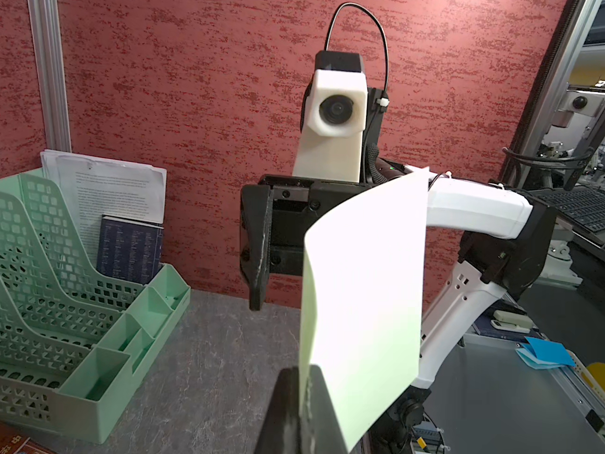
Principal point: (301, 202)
> Estimate the offset from the camera to the dark blue booklet in cm, expressed along x right, y down, z forward.
(-37.3, 7.4, 69.3)
